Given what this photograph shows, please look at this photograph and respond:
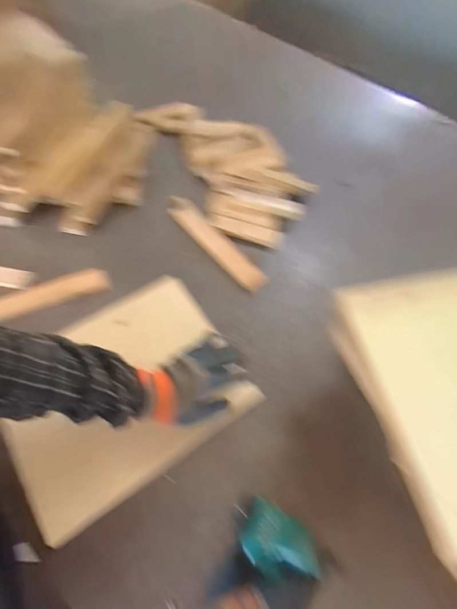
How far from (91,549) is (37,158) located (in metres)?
0.772

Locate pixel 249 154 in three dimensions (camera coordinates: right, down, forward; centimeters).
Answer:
(5.6, -38.8, 83.9)

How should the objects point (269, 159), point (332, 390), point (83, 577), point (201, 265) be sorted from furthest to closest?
1. point (269, 159)
2. point (201, 265)
3. point (332, 390)
4. point (83, 577)

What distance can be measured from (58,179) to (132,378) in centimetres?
55.2

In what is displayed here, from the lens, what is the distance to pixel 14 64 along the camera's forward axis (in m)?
0.784

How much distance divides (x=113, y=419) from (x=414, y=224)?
0.891 meters

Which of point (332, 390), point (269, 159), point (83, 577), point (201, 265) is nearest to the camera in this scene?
point (83, 577)

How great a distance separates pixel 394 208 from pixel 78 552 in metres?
0.989

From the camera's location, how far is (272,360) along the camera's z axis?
0.617 meters

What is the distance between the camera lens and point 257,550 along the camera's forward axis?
42.6cm

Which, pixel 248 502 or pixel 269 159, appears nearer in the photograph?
pixel 248 502

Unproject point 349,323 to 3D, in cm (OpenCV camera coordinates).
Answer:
(15.2, 2.3, 40.8)

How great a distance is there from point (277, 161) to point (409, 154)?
0.341 metres

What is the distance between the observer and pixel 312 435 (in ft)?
1.730

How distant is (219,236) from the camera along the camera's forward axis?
741mm

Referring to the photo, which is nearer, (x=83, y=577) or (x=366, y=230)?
(x=83, y=577)

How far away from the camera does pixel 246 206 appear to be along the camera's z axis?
0.772m

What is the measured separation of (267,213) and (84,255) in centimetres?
41.7

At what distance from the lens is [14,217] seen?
2.245 feet

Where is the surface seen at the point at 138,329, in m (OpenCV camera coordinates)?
(-0.166, 0.047, 0.600)

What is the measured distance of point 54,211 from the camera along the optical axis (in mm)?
738

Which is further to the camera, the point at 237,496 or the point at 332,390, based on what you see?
the point at 332,390

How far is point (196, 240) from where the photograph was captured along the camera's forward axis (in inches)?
28.47
